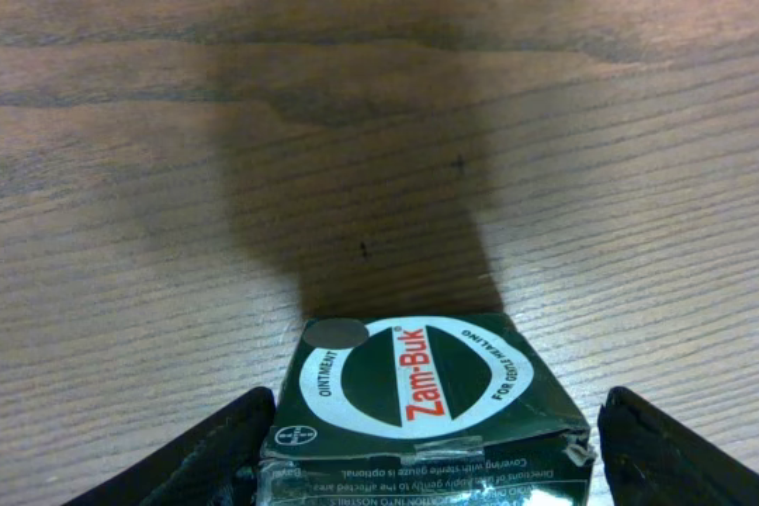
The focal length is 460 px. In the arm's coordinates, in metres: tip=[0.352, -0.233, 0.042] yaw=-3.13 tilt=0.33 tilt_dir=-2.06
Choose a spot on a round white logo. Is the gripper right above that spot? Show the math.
Round white logo: pixel (426, 420)
Spot straight below the gripper: (430, 415)
Error right in the image ≈ -0.002 m
Error up in the image ≈ 0.002 m
Image right, in the arm's axes = (cos(yaw), sin(yaw)) = (cos(-3.13), sin(-3.13)) = (-1.000, -0.012)
Image up, in the arm's axes = (-sin(yaw), cos(yaw)) = (0.012, -1.000)
Move = error right × image right + error up × image up = -0.002 × (-1.000, -0.012) + 0.002 × (0.012, -1.000) = (0.002, -0.002) m
Goal = tip + move = (0.352, -0.233) + (0.002, -0.002) = (0.354, -0.235) m
Distance to move = √(0.002² + (-0.002)²) = 0.003 m
Lined up (within 0.02 m)? 0.003 < 0.02, so yes
